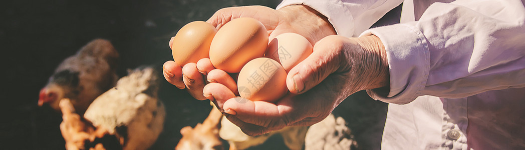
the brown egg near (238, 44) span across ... 38 millimetres
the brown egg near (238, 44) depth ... 277 millimetres
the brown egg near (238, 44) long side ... 56 millimetres
